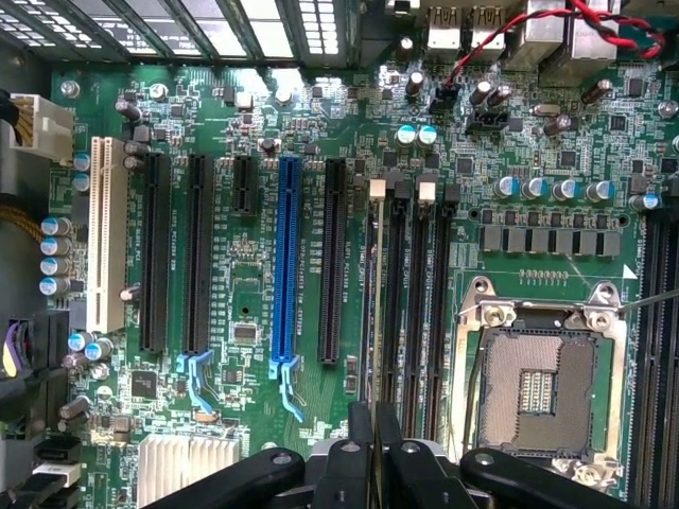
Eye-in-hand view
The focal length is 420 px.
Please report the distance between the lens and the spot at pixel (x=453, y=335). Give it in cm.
19.0 cm

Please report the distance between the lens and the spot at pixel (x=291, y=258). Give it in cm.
18.6 cm

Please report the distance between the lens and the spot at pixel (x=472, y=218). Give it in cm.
18.9 cm

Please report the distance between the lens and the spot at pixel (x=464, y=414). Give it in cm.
19.0 cm

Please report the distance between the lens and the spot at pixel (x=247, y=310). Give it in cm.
19.4 cm

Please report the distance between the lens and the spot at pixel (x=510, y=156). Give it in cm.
18.8 cm

